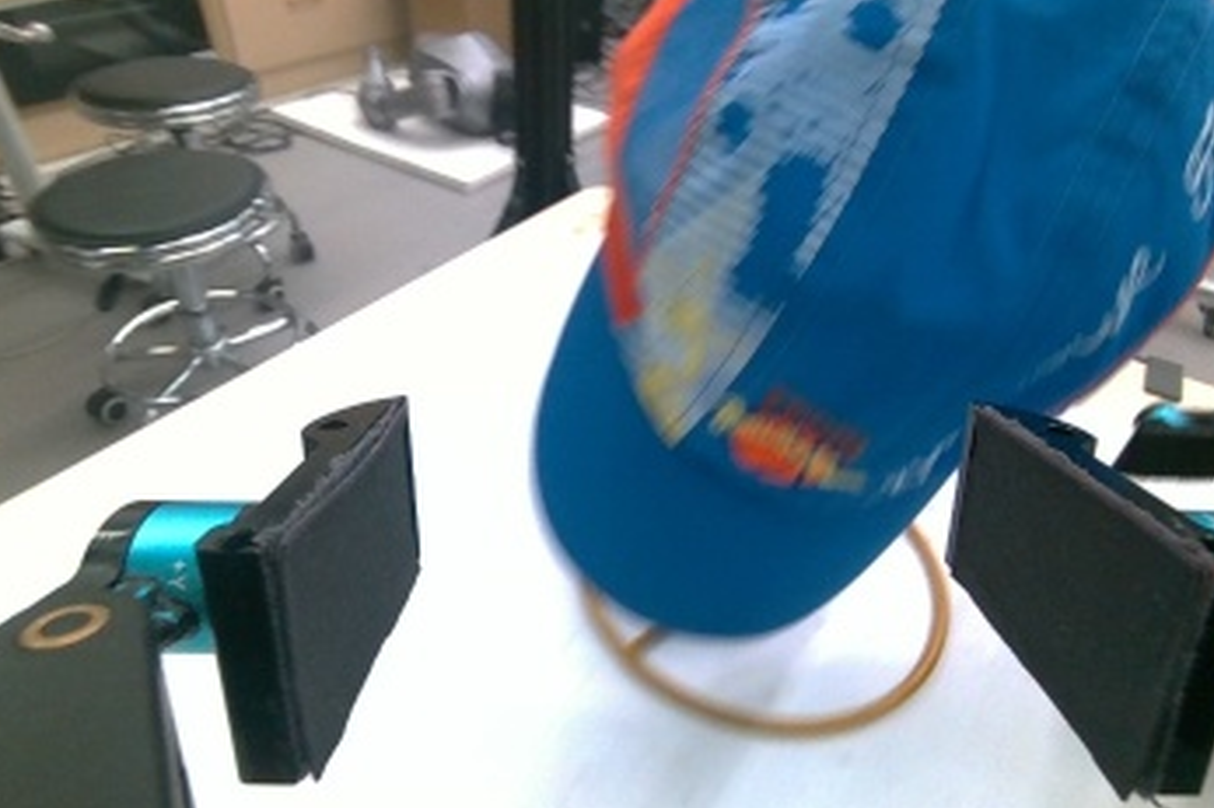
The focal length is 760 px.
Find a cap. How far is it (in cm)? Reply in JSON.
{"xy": [918, 253], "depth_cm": 16.7}
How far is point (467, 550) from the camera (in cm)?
33.5
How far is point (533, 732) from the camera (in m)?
0.27
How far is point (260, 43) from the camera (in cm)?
245.7
